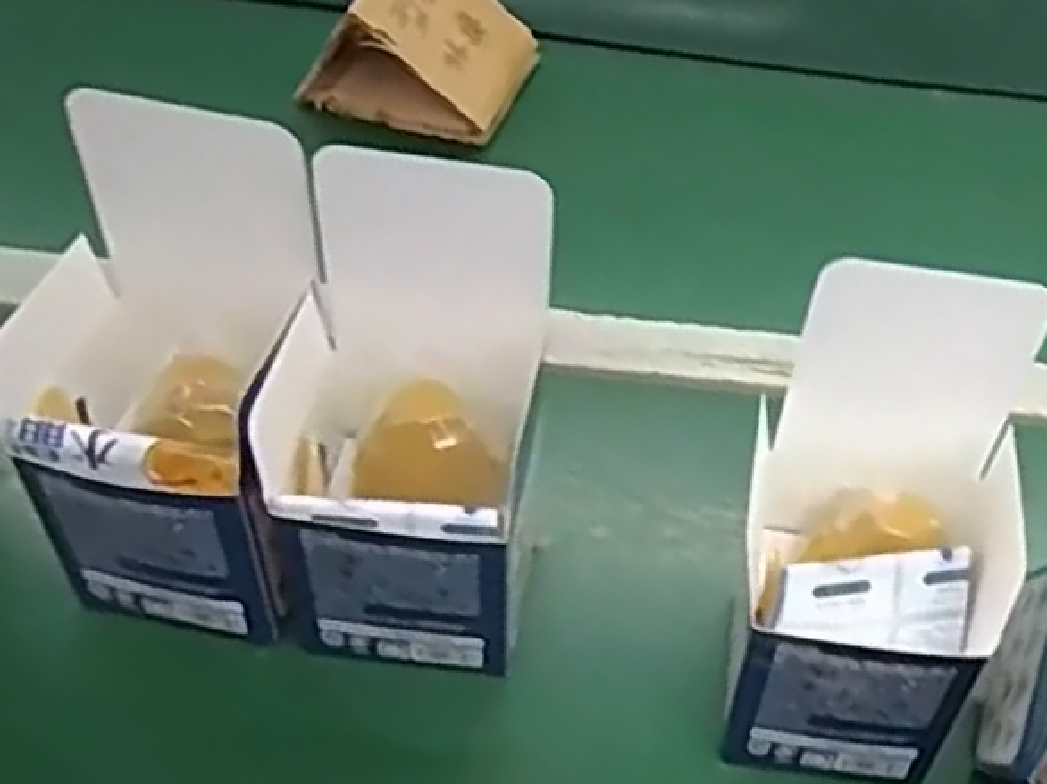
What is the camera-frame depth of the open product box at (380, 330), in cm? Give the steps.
Edges: (424, 157), (363, 659)
Actual span across the line of sight: about 18.6 cm
Span in pixels = sqrt((424 - 363)^2 + (659 - 157)^2) = 506 px
Focal length: about 1200 px
Depth = focal length * actual span / span in pixels = 1200 * 18.6 / 506 = 44.1 cm
